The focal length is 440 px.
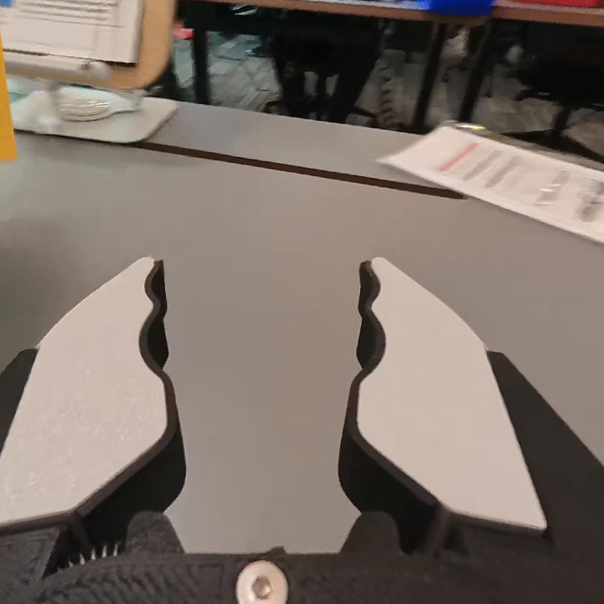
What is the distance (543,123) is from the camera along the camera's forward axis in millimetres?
2867

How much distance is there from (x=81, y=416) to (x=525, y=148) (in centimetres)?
68.6

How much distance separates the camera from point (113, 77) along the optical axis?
17.34 inches

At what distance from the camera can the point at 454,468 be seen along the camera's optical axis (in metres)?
0.071

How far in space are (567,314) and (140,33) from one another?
1.582ft

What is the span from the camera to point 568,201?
518mm

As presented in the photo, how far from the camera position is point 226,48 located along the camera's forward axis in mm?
3664

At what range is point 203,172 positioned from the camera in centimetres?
49.5

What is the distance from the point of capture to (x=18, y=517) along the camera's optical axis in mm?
58

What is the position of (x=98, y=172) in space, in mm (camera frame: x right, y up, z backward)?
(-239, 151, -472)

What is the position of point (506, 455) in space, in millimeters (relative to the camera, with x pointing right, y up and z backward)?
(31, -24, -74)

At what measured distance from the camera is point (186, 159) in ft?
1.691

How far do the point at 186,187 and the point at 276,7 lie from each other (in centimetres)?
147.7

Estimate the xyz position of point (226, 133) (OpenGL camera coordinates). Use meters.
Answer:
(-0.111, 0.235, -0.582)

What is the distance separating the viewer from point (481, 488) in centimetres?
6.9
